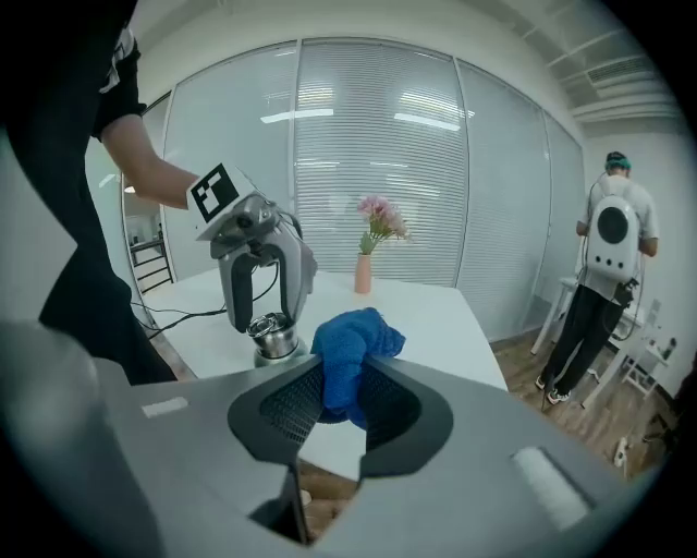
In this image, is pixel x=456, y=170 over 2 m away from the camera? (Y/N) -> N
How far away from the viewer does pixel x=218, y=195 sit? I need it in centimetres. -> 14 cm
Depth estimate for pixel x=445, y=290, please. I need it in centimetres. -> 54 cm
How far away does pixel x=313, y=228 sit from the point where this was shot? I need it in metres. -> 0.91 m
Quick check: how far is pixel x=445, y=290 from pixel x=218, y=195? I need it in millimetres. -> 648 mm
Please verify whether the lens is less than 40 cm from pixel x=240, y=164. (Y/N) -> N
